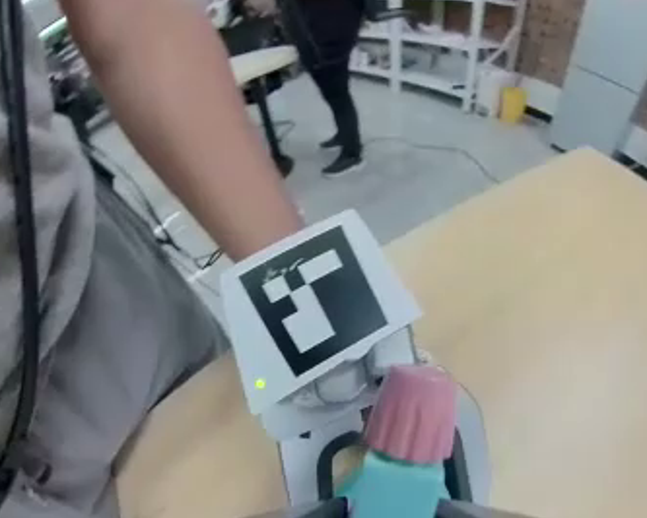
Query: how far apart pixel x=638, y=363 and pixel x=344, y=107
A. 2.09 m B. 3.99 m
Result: A
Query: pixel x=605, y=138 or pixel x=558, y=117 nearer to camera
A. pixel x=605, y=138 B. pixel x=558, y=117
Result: A
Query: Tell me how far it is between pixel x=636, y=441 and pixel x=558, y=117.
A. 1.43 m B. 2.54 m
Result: B
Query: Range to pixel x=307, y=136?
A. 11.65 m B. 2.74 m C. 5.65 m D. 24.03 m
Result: B
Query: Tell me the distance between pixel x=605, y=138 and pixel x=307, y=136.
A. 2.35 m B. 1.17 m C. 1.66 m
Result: A
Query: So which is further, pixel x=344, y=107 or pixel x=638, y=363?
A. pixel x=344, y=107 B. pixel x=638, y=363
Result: A
